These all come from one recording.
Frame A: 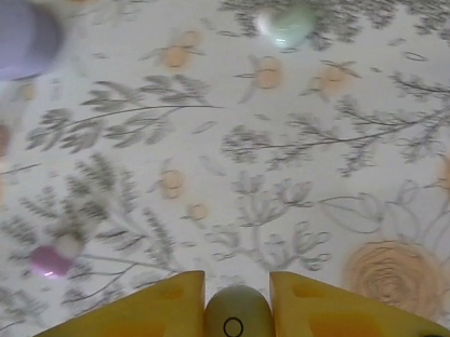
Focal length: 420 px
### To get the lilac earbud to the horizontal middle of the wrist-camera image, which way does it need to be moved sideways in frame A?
Right

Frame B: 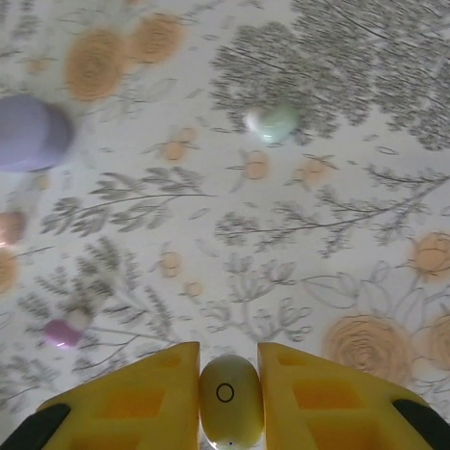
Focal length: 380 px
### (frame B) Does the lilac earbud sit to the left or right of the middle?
Left

